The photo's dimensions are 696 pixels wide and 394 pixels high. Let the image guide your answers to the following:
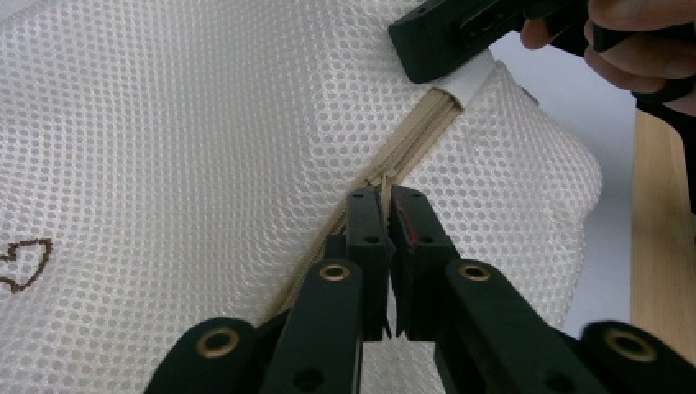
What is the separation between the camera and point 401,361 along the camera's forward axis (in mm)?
100

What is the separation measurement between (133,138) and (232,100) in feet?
0.163

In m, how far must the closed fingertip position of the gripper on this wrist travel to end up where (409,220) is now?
0.028

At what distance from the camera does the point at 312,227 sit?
0.123 metres

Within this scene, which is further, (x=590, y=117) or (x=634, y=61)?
(x=590, y=117)

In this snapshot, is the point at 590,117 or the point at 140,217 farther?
the point at 590,117

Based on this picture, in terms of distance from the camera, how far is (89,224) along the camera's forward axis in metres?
0.140

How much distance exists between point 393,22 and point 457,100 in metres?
0.043

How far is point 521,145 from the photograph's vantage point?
0.159 meters

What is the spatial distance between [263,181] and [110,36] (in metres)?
0.117

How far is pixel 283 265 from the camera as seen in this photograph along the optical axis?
120 millimetres

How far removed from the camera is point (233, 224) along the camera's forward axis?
0.139 m

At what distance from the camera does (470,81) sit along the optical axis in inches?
6.19

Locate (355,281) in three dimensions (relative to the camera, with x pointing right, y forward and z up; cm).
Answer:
(0.1, 6.8, -1.6)

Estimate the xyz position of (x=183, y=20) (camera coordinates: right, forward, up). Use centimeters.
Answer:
(-8.5, 18.2, 9.1)

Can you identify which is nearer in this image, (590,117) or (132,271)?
(132,271)

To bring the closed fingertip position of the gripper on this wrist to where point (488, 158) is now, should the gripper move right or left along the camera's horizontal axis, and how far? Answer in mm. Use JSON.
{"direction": "right", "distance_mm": 51}

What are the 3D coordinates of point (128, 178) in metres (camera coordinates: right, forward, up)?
(-0.099, 0.160, 0.009)

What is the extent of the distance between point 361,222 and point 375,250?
0.037 ft

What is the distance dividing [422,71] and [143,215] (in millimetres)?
131

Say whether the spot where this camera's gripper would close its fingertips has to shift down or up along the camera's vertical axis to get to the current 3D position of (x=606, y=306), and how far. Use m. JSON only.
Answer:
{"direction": "down", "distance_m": 0.049}

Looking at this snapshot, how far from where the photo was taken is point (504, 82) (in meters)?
0.164

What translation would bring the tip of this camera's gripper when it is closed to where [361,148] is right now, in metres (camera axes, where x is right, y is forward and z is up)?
(-0.004, 0.022, 0.026)

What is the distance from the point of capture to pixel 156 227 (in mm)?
146

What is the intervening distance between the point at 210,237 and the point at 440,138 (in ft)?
0.331
